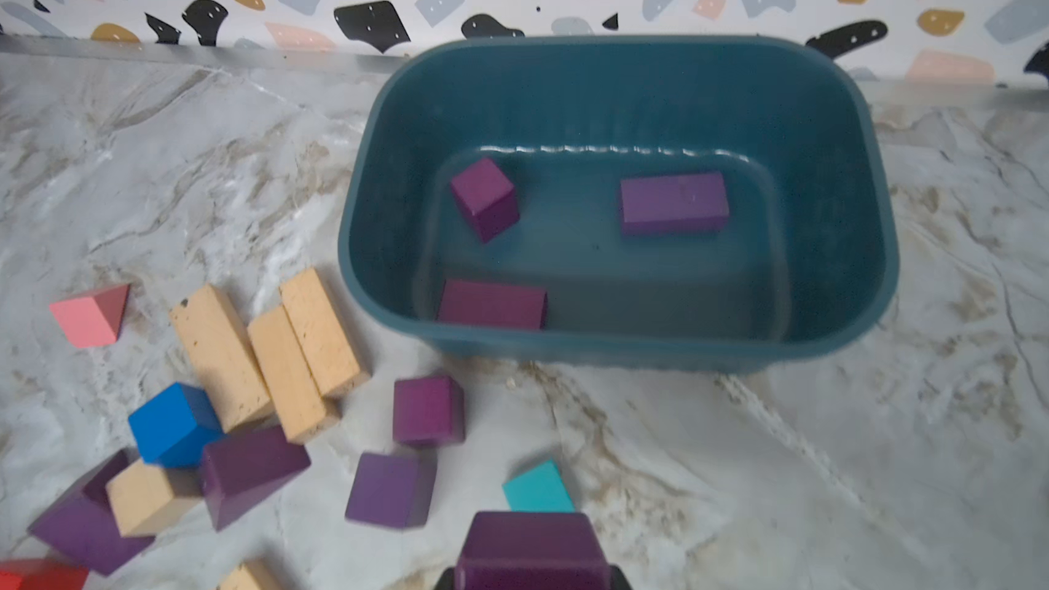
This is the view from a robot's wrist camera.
**Question:** Starting from the middle of the photo, should the arm slide left or right to avoid the purple brick at 75,525?
**Answer:** right

**Question:** If the purple brick at 75,525 must leave the photo by the nearest side, which way does it travel, left or right?
**Answer:** left

**Question:** If a scanner read this picture from top to bottom, which of the purple cube at 481,187 or the purple brick at 75,525 would get scanned first?
**Answer:** the purple cube

**Question:** Discarding the one that sits lower in the picture, which of the purple cube at 481,187 or the purple brick at 75,525 is kept?
**Answer:** the purple cube

